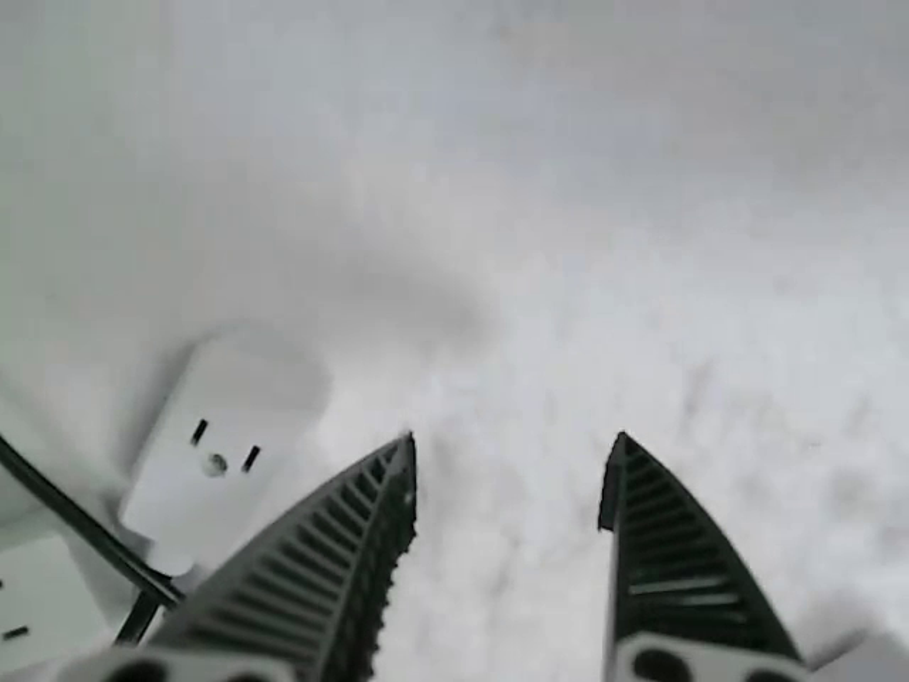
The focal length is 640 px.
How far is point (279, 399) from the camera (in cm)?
13.4
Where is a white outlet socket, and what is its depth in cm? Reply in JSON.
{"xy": [220, 439], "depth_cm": 13.5}
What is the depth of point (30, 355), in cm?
14.3
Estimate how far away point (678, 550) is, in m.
0.091
